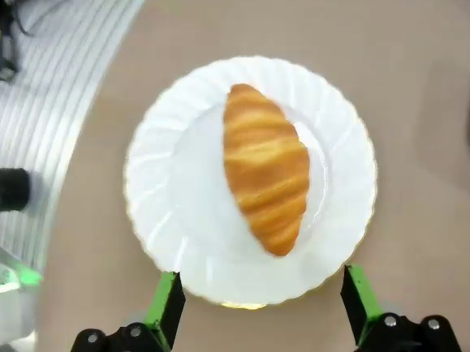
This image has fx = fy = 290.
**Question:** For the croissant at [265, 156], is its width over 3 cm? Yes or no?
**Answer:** Yes

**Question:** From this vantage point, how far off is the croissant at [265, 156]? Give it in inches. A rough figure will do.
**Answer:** Roughly 8 in

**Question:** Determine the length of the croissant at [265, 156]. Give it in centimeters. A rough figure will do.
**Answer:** Roughly 12 cm

